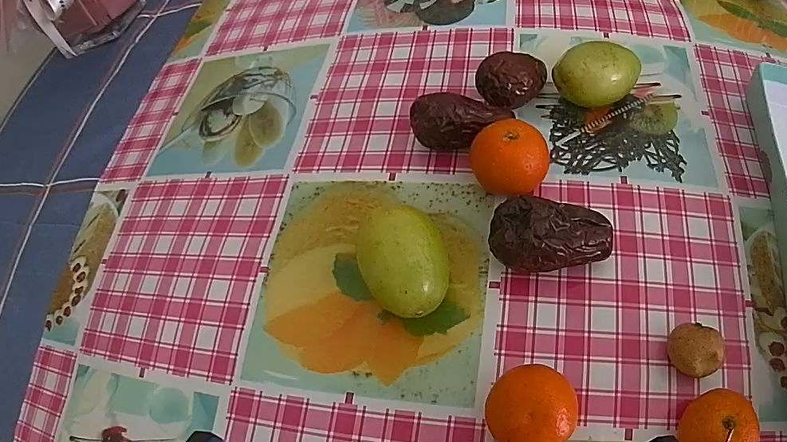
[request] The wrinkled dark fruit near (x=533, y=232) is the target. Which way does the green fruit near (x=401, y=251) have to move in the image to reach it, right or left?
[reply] right
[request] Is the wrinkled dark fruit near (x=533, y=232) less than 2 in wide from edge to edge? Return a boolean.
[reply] true
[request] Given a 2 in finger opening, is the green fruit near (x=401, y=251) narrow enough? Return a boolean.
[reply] true
